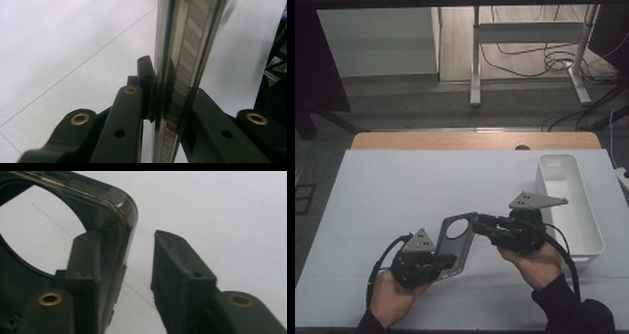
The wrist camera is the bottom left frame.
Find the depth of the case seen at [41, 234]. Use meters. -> 0.38 m
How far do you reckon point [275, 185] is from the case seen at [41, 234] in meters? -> 0.30 m
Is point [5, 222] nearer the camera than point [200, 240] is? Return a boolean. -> False
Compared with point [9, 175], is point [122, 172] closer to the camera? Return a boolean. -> False
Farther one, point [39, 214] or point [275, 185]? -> Point [39, 214]
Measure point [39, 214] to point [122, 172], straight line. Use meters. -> 0.14 m
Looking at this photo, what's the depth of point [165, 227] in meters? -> 0.34 m
